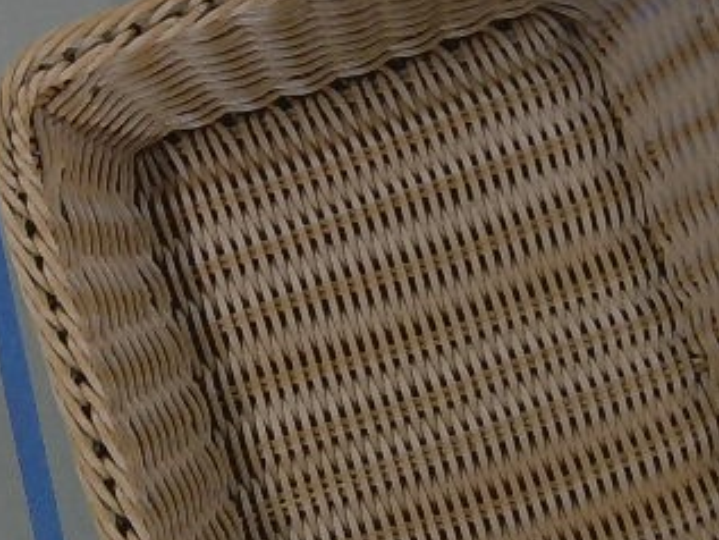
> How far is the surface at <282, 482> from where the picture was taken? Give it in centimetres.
Close to 37.1 centimetres.
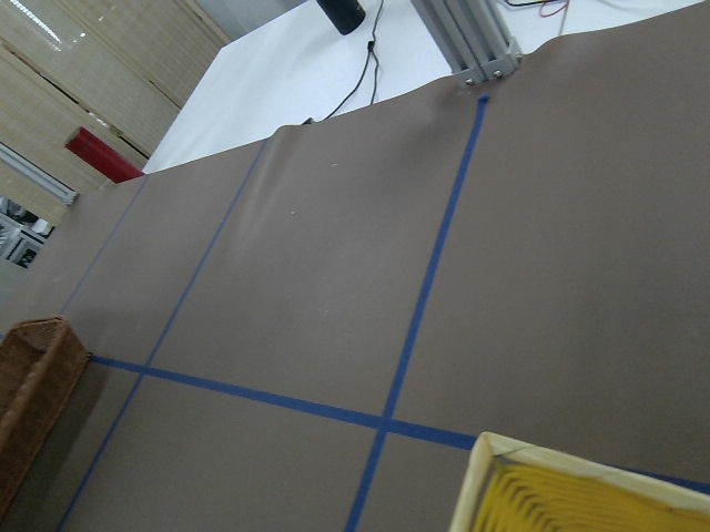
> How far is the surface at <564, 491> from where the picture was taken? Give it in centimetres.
Close to 25.9 centimetres.
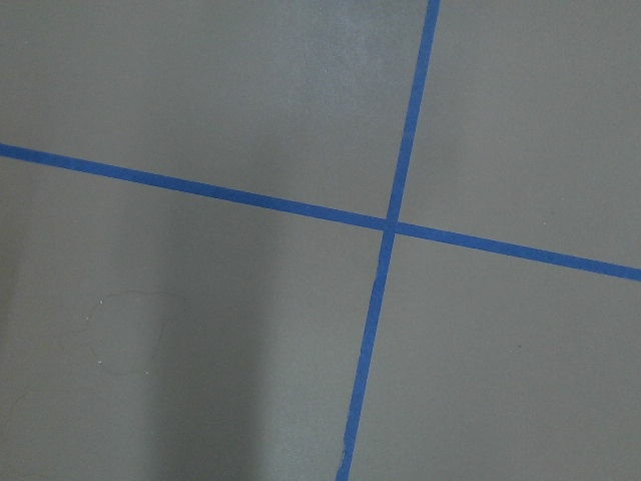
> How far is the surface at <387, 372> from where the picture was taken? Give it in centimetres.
Close to 38.9 centimetres.
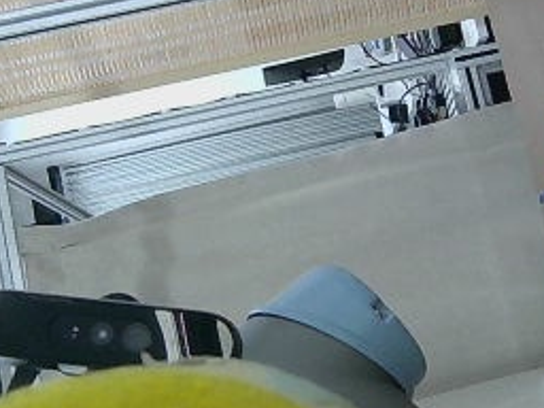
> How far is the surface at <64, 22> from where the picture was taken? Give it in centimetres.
Close to 133.9 centimetres.
